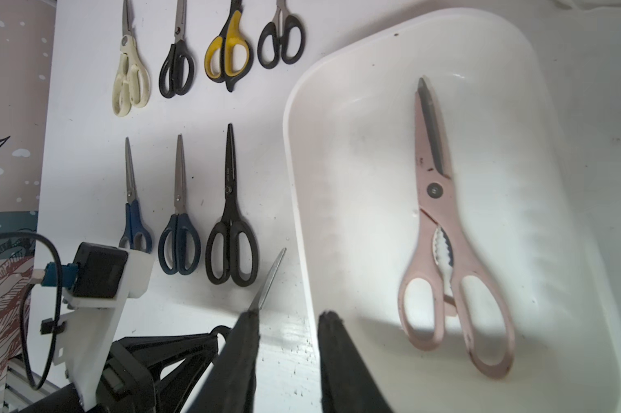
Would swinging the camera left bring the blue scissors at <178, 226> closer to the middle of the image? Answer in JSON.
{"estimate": "yes"}
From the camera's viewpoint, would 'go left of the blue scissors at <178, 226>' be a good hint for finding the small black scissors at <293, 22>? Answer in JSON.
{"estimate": "no"}
